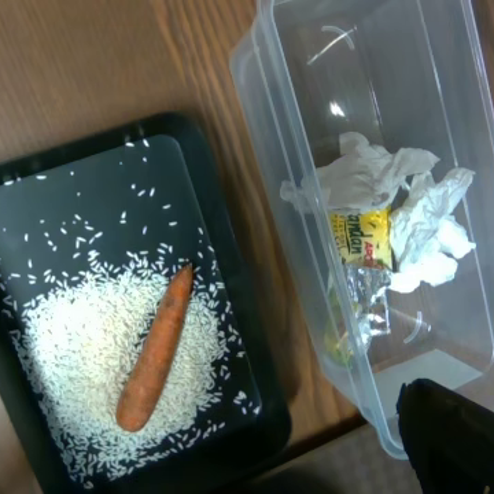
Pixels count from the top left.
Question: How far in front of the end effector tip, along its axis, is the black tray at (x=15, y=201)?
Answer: 0.231 m.

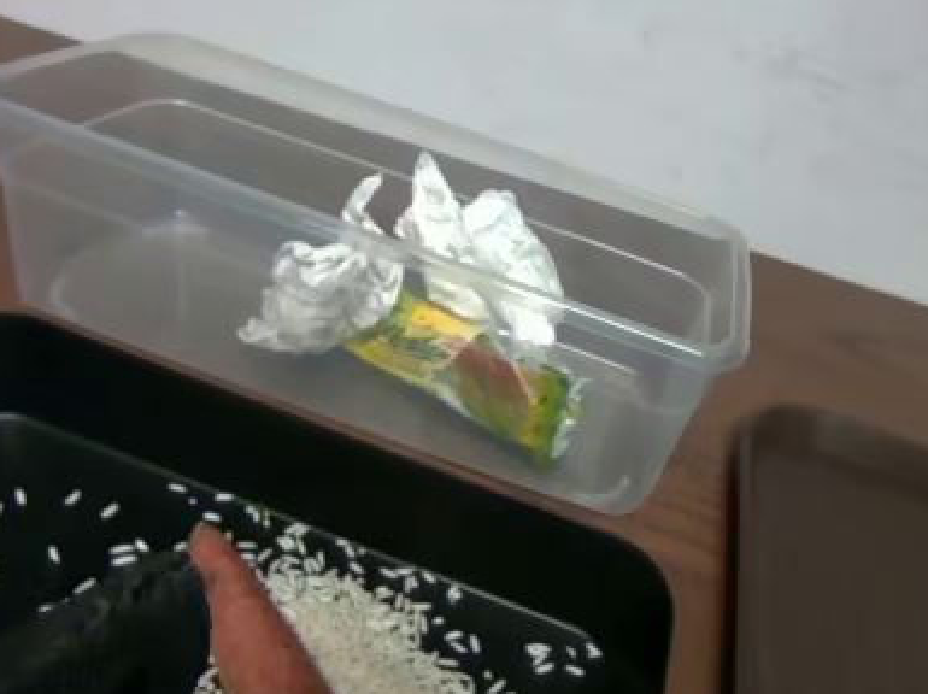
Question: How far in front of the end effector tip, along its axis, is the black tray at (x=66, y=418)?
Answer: 0.174 m.

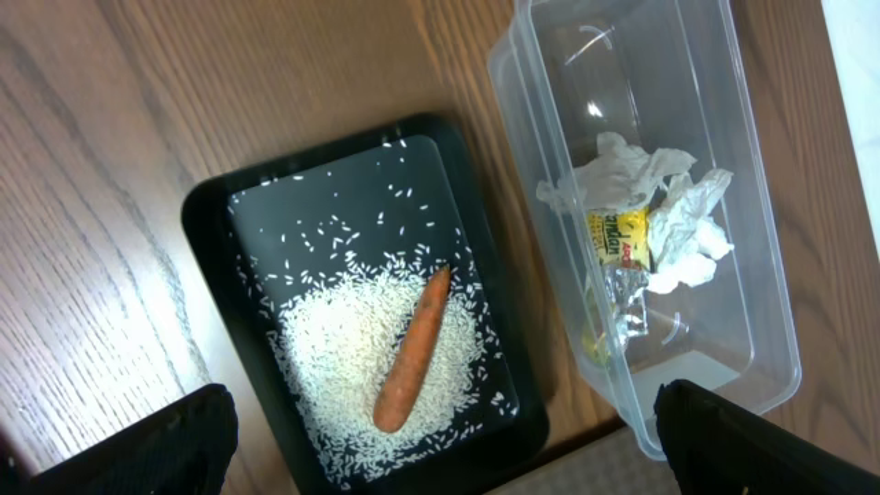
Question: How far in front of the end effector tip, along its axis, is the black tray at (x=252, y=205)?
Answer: 0.227 m.

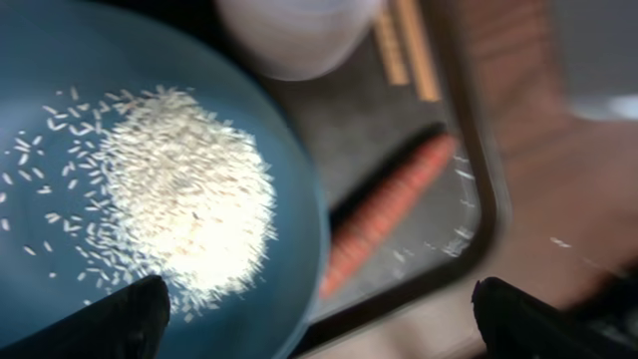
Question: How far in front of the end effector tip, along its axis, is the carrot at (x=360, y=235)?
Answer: 0.081 m.

